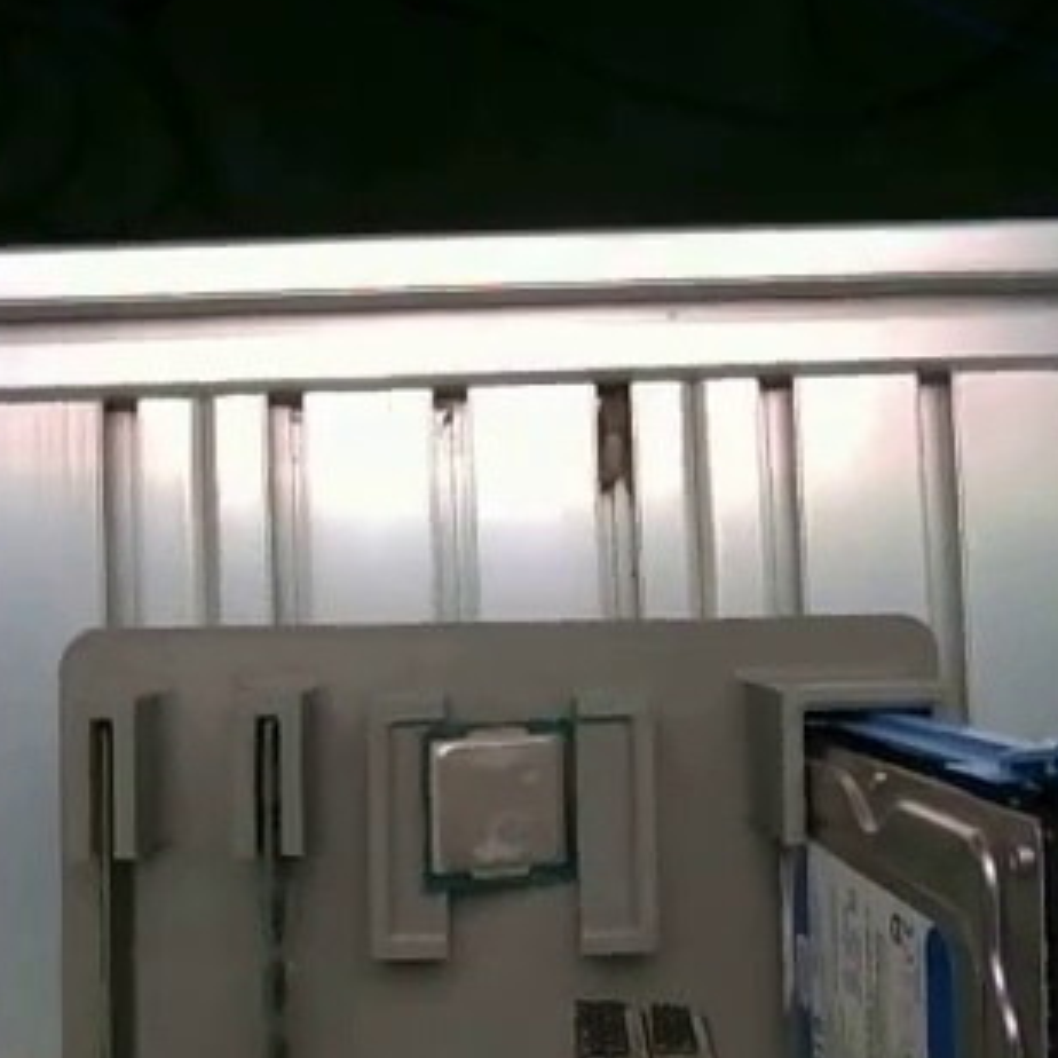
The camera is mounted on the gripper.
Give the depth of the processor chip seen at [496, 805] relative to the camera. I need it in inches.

approximately 12.2 inches

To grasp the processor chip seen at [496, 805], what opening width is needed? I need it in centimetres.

approximately 3.1 centimetres

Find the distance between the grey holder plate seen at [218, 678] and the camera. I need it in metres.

approximately 0.317 metres

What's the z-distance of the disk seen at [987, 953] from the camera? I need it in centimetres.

approximately 18.9 centimetres

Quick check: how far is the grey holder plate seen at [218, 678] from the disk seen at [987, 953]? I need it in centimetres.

approximately 19.1 centimetres

